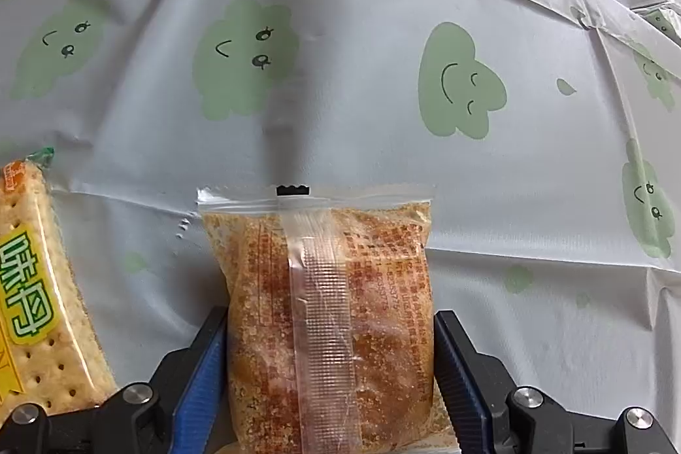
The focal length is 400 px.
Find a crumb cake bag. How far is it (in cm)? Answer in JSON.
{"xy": [329, 346], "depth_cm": 9.7}
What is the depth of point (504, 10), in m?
0.194
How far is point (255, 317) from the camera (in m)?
0.100
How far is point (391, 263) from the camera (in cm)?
10.6
